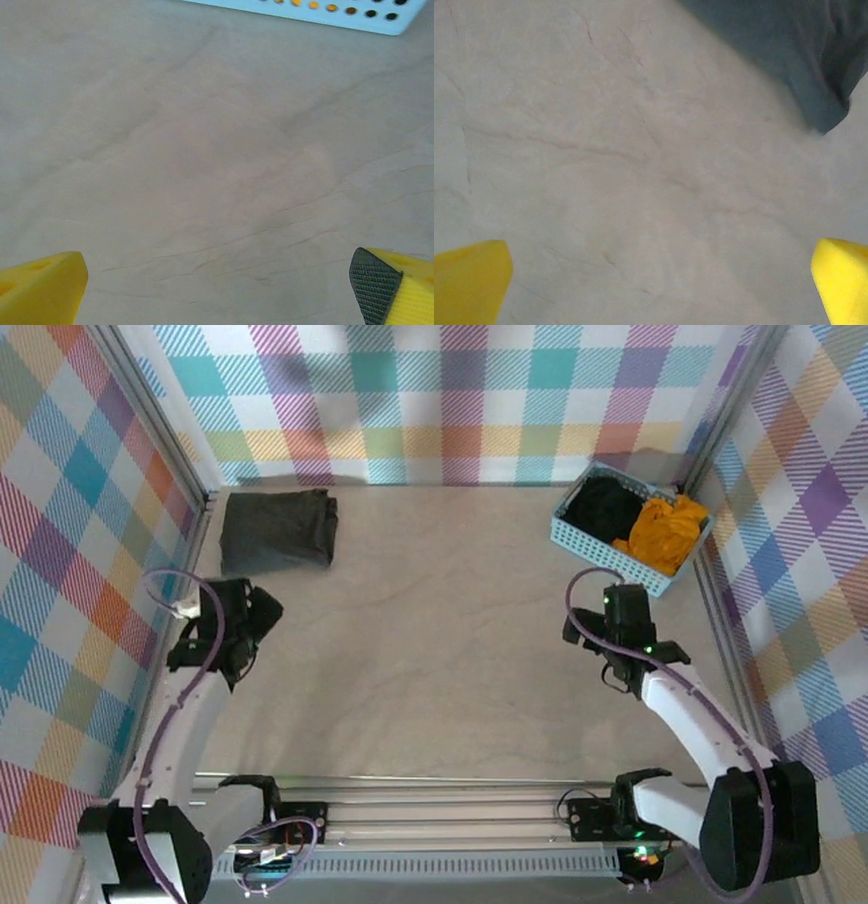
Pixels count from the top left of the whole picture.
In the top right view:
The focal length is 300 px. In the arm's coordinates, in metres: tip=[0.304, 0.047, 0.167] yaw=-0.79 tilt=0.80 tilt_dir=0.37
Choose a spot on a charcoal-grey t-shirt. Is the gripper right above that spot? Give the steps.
Charcoal-grey t-shirt: pixel (794, 23)
Spot straight below the gripper: (585, 237)
Offset right in the picture ~ 0.170 m
Offset up in the picture ~ 0.187 m
Picture right, in the arm's axes = (cos(yaw), sin(yaw)) = (cos(-0.79), sin(-0.79)) = (0.704, -0.710)
Picture up, in the arm's axes = (-sin(yaw), cos(yaw)) = (0.710, 0.704)
Move = offset right * picture right + offset up * picture up = 0.170 * (0.704, -0.710) + 0.187 * (0.710, 0.704) = (0.252, 0.011) m
Goal = tip + move = (0.304, 0.047) + (0.252, 0.011) = (0.556, 0.058) m
Length of the move = sqrt(0.252**2 + 0.011**2) = 0.252 m
Lined up (within 0.02 m)? 0.252 >= 0.02, so no
